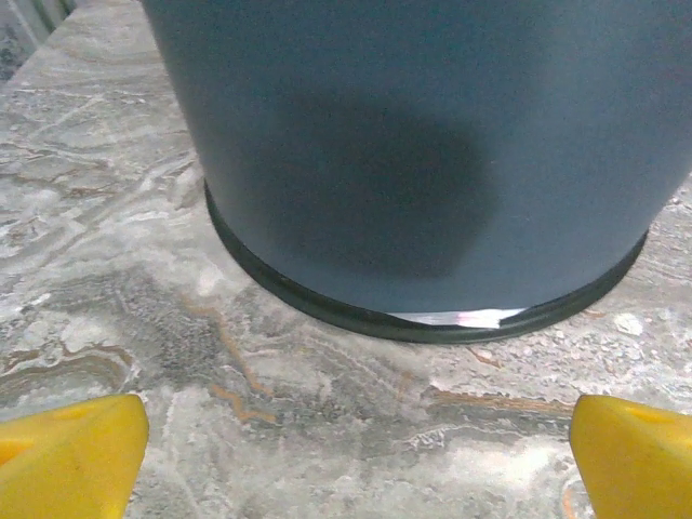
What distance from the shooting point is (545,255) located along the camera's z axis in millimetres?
140

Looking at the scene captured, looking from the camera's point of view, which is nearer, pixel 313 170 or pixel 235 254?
pixel 313 170

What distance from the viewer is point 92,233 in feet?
0.679

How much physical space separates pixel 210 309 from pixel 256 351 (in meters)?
0.030

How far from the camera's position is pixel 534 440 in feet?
0.475

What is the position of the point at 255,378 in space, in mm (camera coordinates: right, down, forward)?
(-36, 45, 161)

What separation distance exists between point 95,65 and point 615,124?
34.0 cm

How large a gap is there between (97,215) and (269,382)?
13.2cm

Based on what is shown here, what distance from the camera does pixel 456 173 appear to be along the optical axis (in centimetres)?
10.8

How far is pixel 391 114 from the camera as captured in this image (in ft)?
0.320

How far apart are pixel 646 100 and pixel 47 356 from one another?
21.6 cm

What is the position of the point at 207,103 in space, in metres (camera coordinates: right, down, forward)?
(-0.042, -0.046, 0.124)

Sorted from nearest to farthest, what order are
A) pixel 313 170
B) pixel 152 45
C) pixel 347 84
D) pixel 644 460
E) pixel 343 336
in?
1. pixel 644 460
2. pixel 347 84
3. pixel 313 170
4. pixel 343 336
5. pixel 152 45

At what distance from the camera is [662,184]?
0.430 feet

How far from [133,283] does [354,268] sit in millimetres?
107

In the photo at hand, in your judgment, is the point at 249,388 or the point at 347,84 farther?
the point at 249,388

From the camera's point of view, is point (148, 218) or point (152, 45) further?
point (152, 45)

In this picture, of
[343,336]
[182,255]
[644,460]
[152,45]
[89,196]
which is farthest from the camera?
[152,45]

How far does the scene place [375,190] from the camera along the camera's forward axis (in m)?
0.119

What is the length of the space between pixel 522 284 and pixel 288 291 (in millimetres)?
90

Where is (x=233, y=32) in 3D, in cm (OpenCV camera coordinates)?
(-2.7, -5.2, 9.7)

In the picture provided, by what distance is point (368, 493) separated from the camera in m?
0.137

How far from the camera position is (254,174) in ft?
0.439
